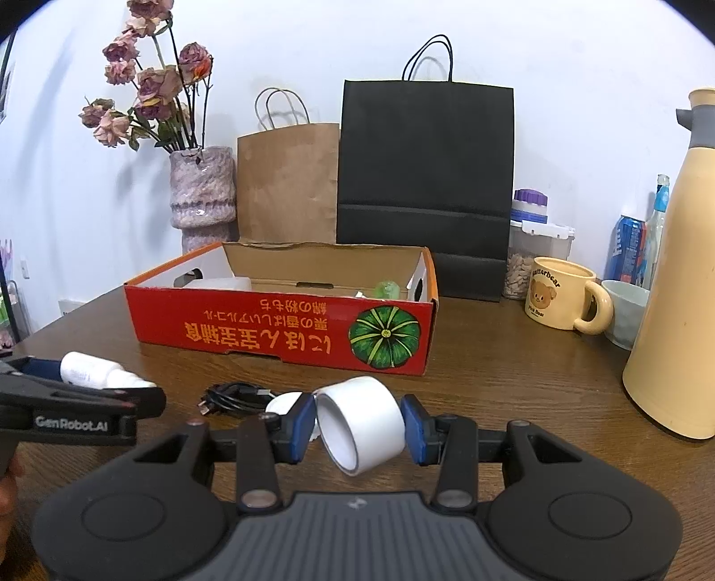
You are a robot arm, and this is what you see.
Operator: Need the farther of the point at column 320, row 163 and the point at column 418, row 531 from the camera. Answer in a sentence.
Robot: The more distant is the point at column 320, row 163.
Operator: Need the farther of the point at column 382, row 42 and the point at column 414, row 431 from the camera. Answer in a sentence.
Robot: The more distant is the point at column 382, row 42.
Operator: Need the farther of the point at column 338, row 44 and the point at column 400, row 85 from the camera. Answer in a sentence.
Robot: The more distant is the point at column 338, row 44.
Operator: In three-dimensional space, how far apart are the point at column 382, row 42 and the point at column 418, row 531? Tell me briefly.
Robot: 66.3 cm
Operator: Give the depth of the point at column 447, row 47 relative to the camera. Tell me briefly.
Robot: 38.7 cm.
Operator: Please estimate how far the point at column 447, row 47 lies from the point at column 320, row 163. Answer in a sentence.
Robot: It comes to 30.0 cm.
Operator: How far from the point at column 400, row 85 is the point at column 414, row 431? Tell me briefly.
Robot: Approximately 47.3 cm.
